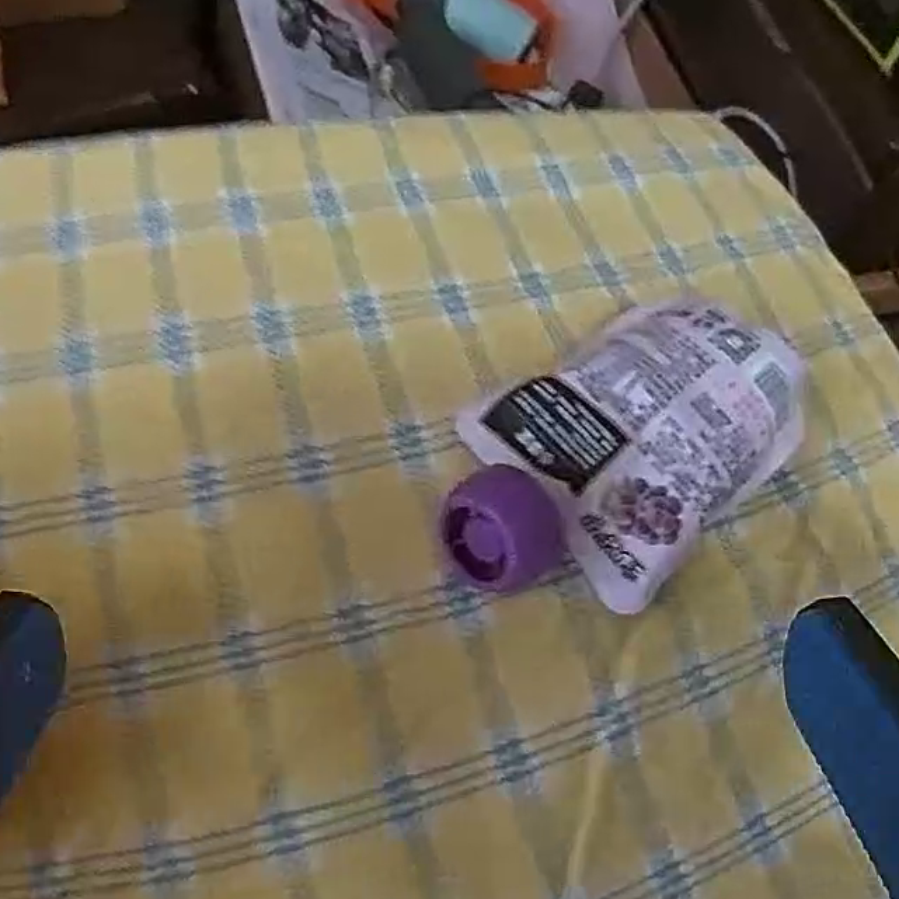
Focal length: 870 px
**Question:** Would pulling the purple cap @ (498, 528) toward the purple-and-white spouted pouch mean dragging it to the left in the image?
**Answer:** no

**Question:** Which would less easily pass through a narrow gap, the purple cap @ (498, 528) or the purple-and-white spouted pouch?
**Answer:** the purple-and-white spouted pouch

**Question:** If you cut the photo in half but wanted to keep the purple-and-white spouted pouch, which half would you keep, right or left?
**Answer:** right

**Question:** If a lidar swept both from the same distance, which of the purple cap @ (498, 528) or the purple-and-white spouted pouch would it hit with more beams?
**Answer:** the purple-and-white spouted pouch

